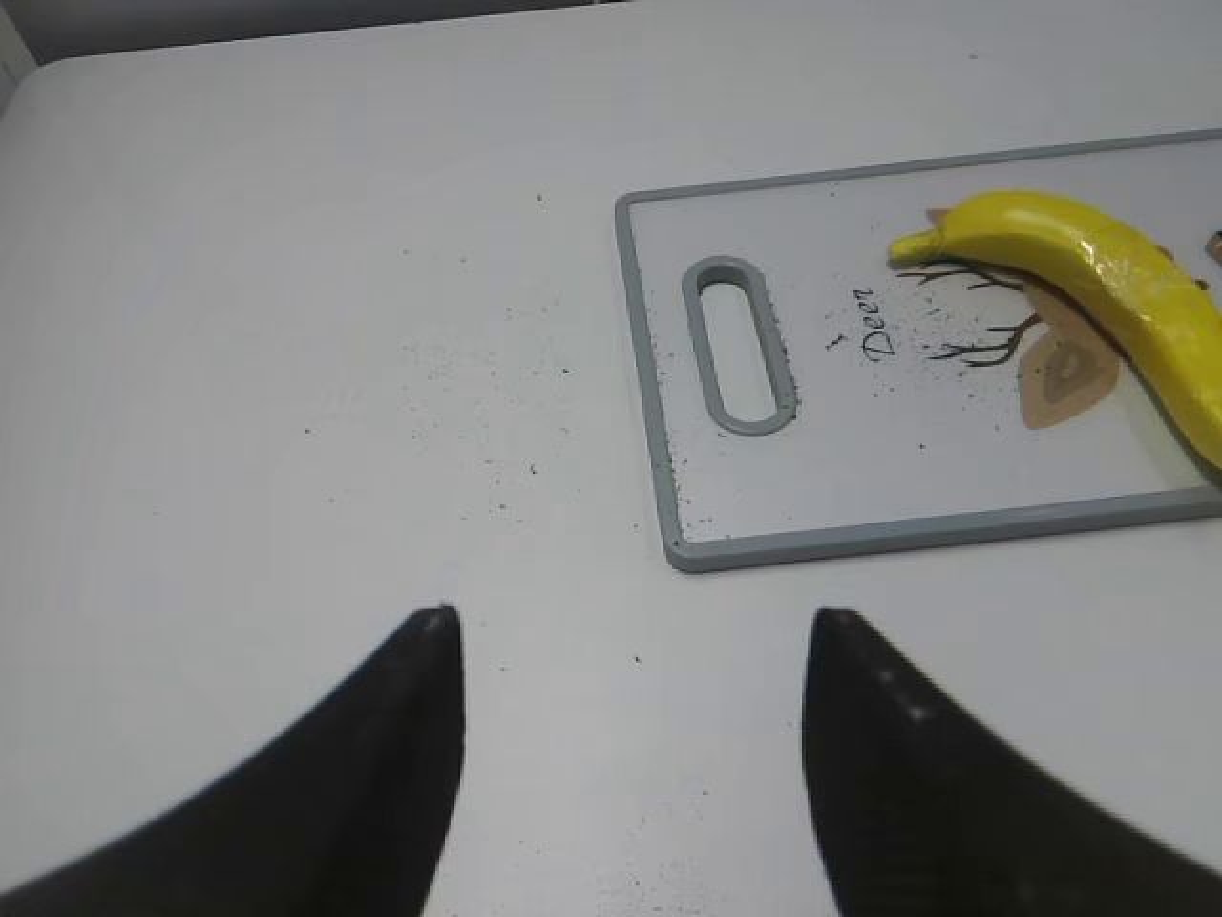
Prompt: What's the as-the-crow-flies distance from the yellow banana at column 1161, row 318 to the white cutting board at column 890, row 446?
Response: 12.1 centimeters

